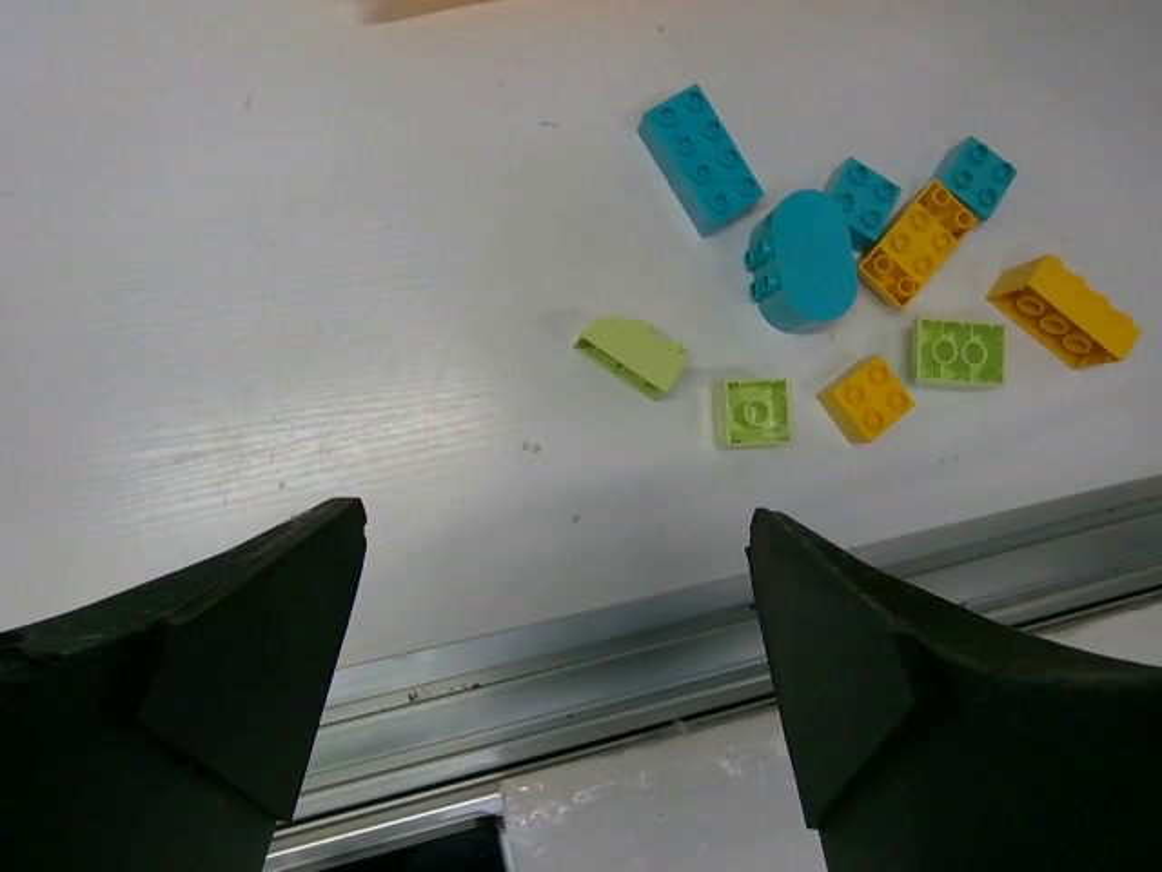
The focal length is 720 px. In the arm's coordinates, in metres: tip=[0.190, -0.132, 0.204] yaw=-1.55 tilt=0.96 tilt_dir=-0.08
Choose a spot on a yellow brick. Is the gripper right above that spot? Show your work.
Yellow brick: at (865, 400)
Going straight down, the gripper lands at: (510, 507)
Gap right in the image ≈ 0.170 m
Gap up in the image ≈ 0.052 m
Image right, in the arm's axes = (cos(yaw), sin(yaw)) = (cos(-1.55), sin(-1.55)) = (0.021, -1.000)
Image up, in the arm's axes = (-sin(yaw), cos(yaw)) = (1.000, 0.021)
Move = gap right * image right + gap up * image up = 0.170 * (0.021, -1.000) + 0.052 * (1.000, 0.021) = (0.056, -0.169) m
Target = tip + move = (0.190, -0.132) + (0.056, -0.169) = (0.246, -0.301) m
Length of the move = sqrt(0.056^2 + (-0.169)^2) = 0.178 m
Lined up (within 0.02 m)? 0.178 >= 0.02, so no
